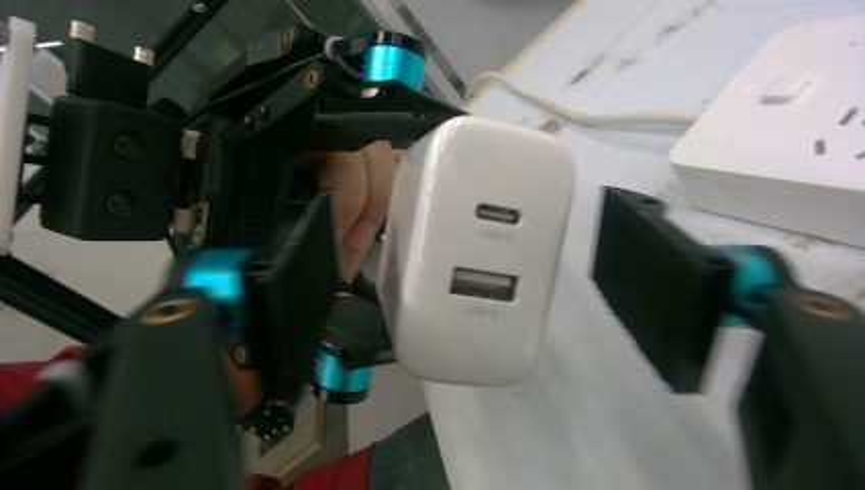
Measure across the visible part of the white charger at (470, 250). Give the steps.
True span ≈ 6.3 cm
Endpoints: (444, 381), (496, 123)
Span in the image = √((496 − 444)² + (381 − 123)²) = 263 px
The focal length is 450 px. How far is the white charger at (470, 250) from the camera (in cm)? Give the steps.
Depth = focal length × true span ÷ span in the image = 450 × 6.3 ÷ 263 = 10.8 cm
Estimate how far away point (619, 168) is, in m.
0.26
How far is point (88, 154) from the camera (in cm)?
13.6
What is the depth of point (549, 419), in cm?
18.3
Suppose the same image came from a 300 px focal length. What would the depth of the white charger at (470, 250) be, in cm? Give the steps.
Depth = focal length × true span ÷ span in the image = 300 × 6.3 ÷ 263 = 7.2 cm
